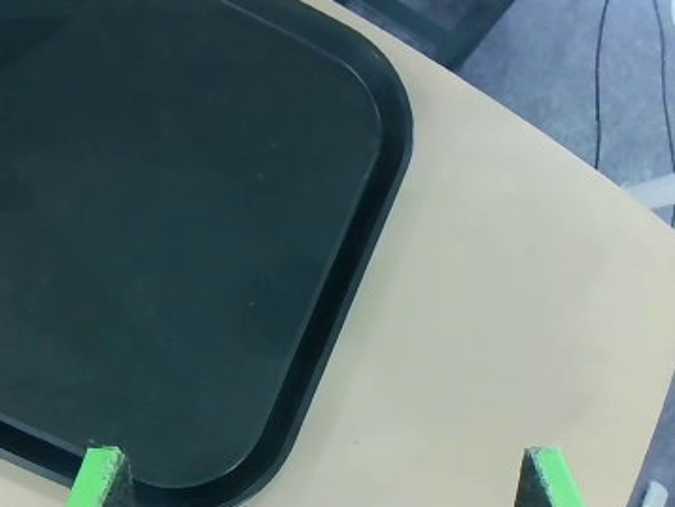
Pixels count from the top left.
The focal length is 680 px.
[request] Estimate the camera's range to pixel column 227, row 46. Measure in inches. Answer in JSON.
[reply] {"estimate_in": 13.7}
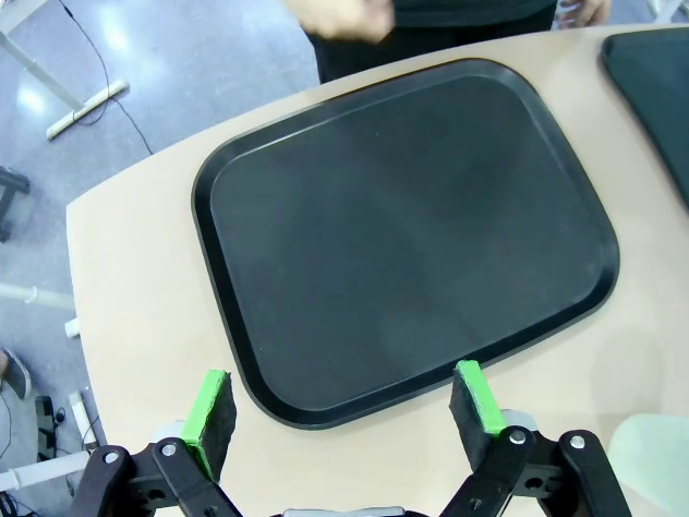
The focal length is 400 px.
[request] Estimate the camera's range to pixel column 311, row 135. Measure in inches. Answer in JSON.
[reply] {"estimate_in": 13.9}
